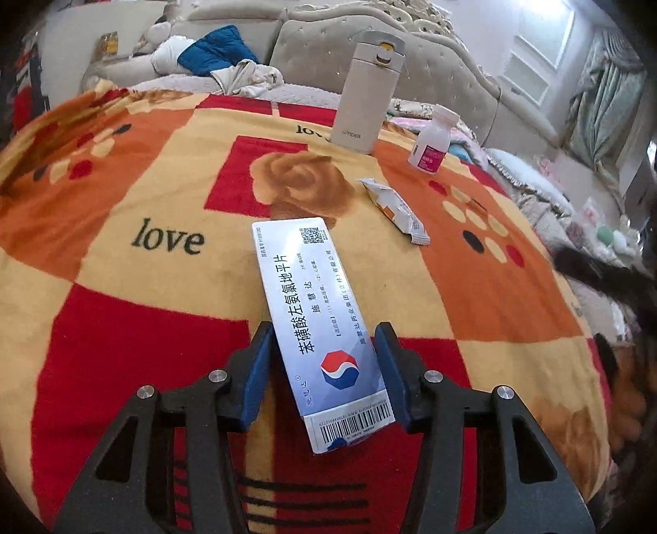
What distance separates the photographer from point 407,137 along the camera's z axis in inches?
17.40

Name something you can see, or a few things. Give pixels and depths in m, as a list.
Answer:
- pink label [430, 161]: 0.325 m
- medicine box [318, 329]: 0.113 m

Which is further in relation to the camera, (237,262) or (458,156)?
(458,156)

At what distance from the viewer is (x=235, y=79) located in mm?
903

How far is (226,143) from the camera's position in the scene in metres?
0.245

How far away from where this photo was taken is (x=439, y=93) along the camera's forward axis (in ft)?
3.711

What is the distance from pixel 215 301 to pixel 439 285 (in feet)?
0.518

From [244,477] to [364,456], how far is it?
2.14 inches

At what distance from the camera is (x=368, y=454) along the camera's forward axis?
0.093 meters

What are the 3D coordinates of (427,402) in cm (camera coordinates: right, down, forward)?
(3.3, 4.3, 6.8)

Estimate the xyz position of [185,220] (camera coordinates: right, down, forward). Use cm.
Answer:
(-10.0, -3.4, 16.0)

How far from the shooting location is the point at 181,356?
0.339 feet

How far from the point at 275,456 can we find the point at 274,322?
0.062 m

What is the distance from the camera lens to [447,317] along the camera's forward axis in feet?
0.532

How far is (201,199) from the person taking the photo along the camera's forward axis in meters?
0.178

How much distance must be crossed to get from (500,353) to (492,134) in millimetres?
1856

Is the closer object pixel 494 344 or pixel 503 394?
pixel 503 394

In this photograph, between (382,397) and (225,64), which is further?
(225,64)
